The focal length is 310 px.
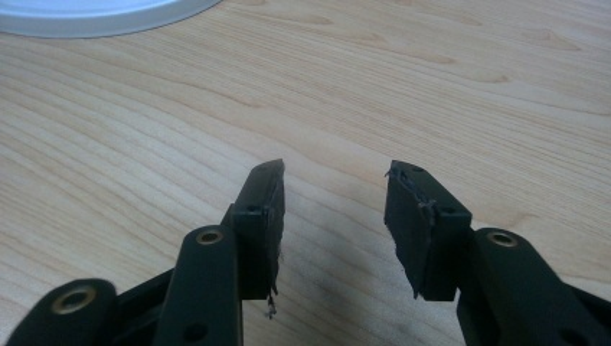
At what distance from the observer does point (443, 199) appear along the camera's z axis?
0.078 m

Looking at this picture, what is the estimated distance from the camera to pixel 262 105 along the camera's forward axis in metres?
0.161

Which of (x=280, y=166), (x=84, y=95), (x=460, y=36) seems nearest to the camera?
(x=280, y=166)

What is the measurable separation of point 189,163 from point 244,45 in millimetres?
90

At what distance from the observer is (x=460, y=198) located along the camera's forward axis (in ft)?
0.456

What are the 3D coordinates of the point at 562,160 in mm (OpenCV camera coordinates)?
(131, -7, 157)

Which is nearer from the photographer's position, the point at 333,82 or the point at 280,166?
the point at 280,166

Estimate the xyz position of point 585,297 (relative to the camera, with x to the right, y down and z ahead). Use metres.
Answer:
(0.055, 0.024, 0.061)

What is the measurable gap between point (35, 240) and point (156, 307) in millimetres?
84

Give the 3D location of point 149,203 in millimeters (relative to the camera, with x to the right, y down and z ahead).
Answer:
(-63, 12, 126)

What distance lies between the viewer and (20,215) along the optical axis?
0.119 m

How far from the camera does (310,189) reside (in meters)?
0.135

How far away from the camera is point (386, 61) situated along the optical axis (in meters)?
0.191

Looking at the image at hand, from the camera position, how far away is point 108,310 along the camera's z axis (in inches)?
2.12

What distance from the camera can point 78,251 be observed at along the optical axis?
0.113 m

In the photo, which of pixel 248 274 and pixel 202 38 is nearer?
pixel 248 274

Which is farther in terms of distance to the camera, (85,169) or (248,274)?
(85,169)

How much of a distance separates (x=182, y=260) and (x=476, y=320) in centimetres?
6.3

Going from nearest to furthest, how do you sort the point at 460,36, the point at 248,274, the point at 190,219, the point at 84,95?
the point at 248,274, the point at 190,219, the point at 84,95, the point at 460,36

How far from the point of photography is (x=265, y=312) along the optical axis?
0.349 feet

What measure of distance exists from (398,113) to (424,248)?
0.345ft

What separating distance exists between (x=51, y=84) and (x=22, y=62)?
1.01 inches

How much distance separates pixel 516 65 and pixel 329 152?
0.485ft
